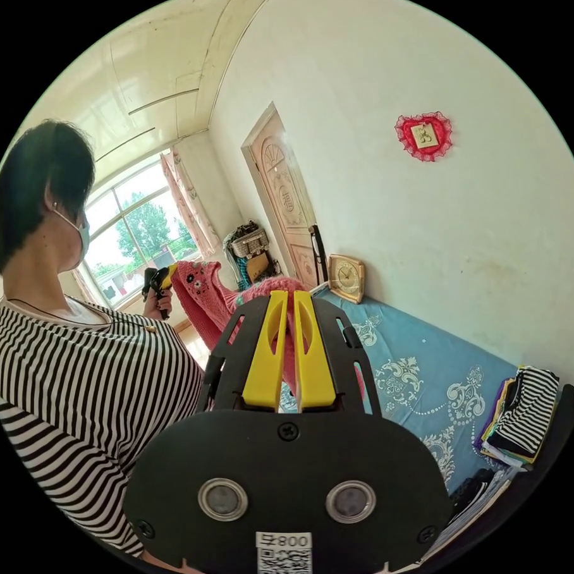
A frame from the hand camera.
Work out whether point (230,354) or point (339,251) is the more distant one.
Point (339,251).
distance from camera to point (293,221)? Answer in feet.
6.4 feet.
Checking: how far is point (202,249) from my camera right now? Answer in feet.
9.2 feet.
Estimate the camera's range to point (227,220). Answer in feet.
9.6 feet.
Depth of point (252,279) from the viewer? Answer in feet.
9.2 feet.
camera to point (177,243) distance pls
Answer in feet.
9.4 feet.
